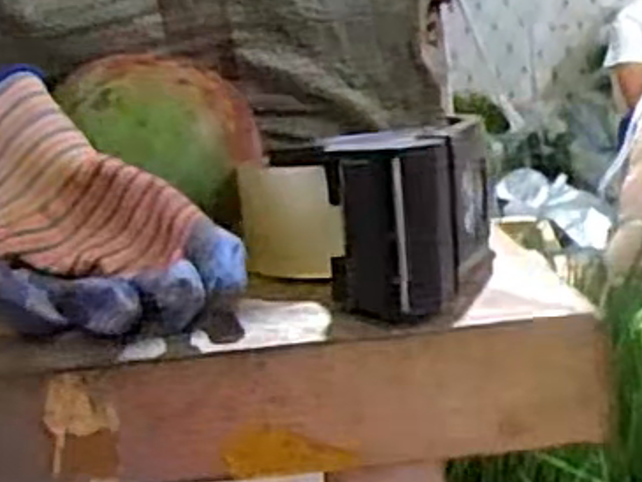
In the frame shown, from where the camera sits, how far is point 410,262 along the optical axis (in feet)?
1.185

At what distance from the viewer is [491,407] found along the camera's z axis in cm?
36.8

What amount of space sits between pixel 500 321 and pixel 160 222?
0.141 m

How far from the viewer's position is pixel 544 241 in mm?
2154

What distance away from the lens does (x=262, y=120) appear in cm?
58.5

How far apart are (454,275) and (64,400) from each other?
0.486 feet

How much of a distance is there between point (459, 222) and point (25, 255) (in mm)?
176

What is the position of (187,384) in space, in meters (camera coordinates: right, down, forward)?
(-0.047, 0.050, 0.358)

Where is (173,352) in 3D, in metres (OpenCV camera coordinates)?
(-0.052, 0.039, 0.358)

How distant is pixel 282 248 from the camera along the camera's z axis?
45.3 cm

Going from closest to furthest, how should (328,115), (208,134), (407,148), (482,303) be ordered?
1. (407,148)
2. (482,303)
3. (208,134)
4. (328,115)

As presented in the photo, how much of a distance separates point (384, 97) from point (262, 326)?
245 millimetres

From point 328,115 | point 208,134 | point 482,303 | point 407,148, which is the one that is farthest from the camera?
point 328,115

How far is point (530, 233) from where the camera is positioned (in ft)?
7.290

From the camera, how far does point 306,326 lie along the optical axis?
372mm

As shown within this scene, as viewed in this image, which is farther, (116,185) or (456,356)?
(116,185)

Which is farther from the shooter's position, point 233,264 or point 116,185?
point 116,185

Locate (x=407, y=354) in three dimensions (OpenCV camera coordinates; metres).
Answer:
(0.030, 0.039, 0.362)

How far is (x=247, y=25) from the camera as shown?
56.6cm

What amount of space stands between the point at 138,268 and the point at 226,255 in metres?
0.053

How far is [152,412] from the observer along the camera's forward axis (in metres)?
0.357

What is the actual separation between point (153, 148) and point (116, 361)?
0.409ft

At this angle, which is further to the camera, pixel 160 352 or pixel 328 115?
pixel 328 115
